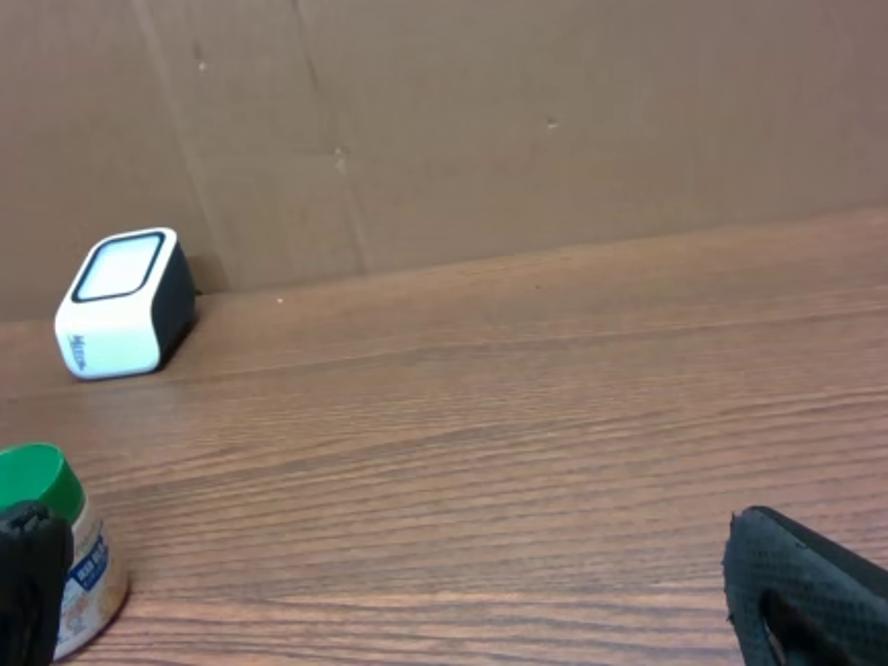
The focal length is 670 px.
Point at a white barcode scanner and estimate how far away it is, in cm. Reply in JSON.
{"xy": [126, 316], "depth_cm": 54.3}
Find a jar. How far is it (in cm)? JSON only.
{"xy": [27, 472], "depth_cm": 31.1}
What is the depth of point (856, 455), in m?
0.33
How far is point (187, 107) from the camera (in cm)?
61.3
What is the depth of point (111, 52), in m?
0.60
